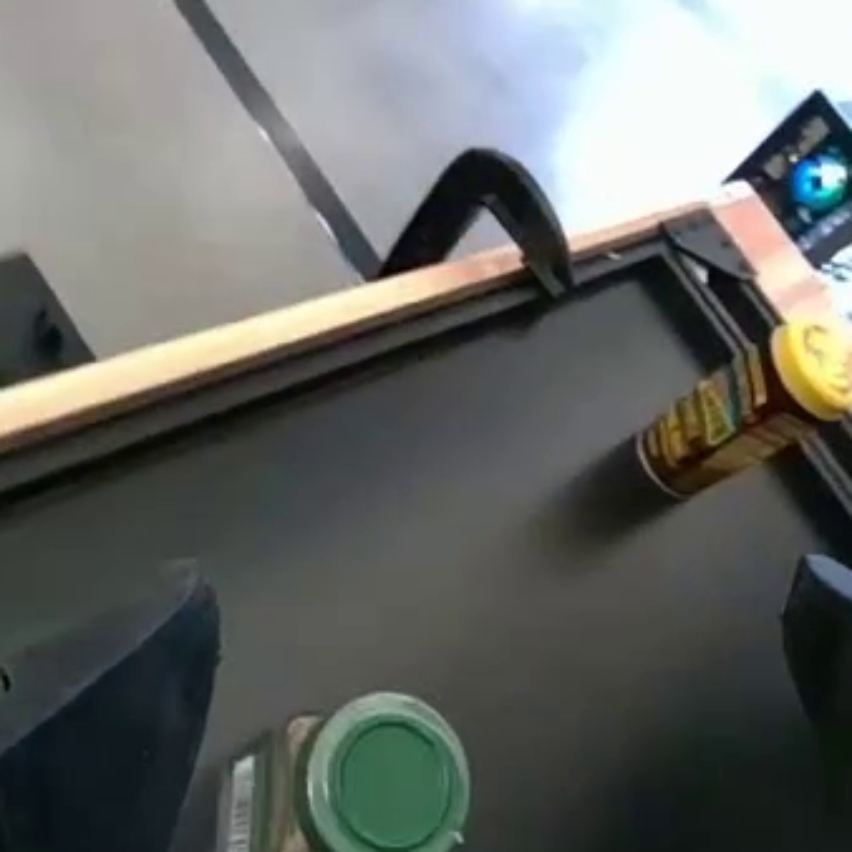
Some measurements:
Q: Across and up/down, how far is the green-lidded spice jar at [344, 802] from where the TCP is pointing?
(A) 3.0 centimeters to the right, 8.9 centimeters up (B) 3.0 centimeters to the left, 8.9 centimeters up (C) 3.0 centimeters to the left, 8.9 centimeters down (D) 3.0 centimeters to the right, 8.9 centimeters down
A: (C) 3.0 centimeters to the left, 8.9 centimeters down
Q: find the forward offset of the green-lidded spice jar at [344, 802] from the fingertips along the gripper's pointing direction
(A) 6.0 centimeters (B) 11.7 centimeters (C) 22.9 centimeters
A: (A) 6.0 centimeters
